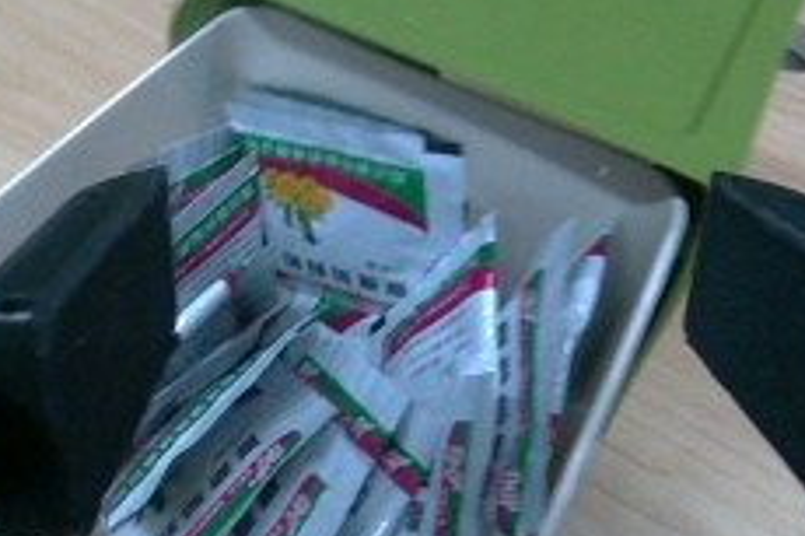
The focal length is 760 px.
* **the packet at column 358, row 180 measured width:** 6.1 centimeters.
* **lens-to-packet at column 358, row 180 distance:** 20.6 centimeters.
